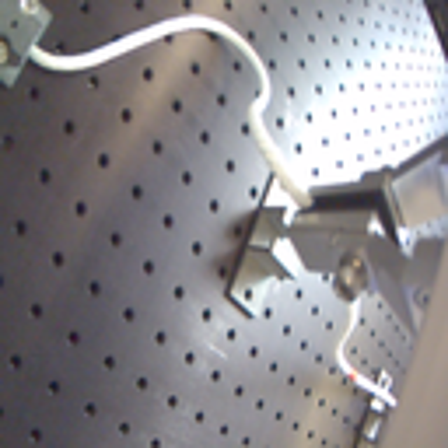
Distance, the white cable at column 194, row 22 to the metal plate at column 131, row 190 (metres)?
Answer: 0.09 meters
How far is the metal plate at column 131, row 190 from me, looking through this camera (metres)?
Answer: 0.20 meters
